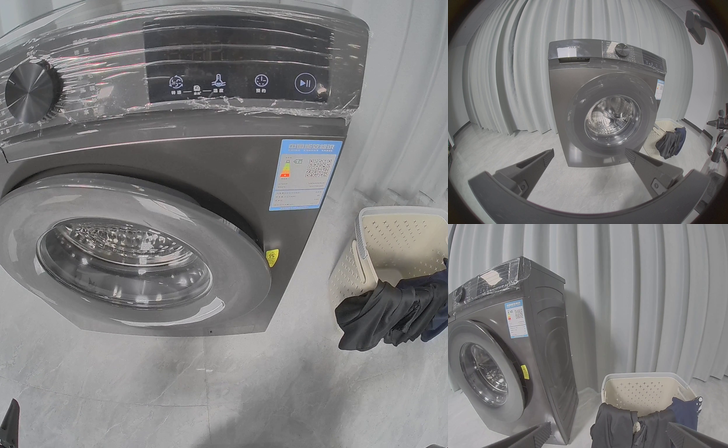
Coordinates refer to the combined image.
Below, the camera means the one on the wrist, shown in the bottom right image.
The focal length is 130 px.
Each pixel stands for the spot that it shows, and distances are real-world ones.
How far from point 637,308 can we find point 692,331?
19.46 inches

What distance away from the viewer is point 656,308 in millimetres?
745

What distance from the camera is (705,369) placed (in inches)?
32.19

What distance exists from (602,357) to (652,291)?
0.57 meters

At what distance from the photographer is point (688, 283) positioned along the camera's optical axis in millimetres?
716

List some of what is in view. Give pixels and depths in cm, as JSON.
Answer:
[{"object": "basket", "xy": [646, 391], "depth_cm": 56.2}]

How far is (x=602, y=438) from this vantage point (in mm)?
319

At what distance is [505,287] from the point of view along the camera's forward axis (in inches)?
12.89

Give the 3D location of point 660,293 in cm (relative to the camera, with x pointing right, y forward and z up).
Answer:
(45.5, 73.3, 29.7)

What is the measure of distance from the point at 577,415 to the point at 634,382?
1.495 feet

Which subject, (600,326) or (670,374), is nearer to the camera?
(670,374)

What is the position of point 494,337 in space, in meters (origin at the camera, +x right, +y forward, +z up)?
(-0.316, 0.381, 0.006)

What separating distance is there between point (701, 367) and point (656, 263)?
38.44 inches

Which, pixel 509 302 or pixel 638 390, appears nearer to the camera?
pixel 509 302

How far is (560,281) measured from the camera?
63.7 cm

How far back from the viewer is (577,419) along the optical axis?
69.4cm

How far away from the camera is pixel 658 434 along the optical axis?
0.29m

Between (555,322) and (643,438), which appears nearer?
(643,438)
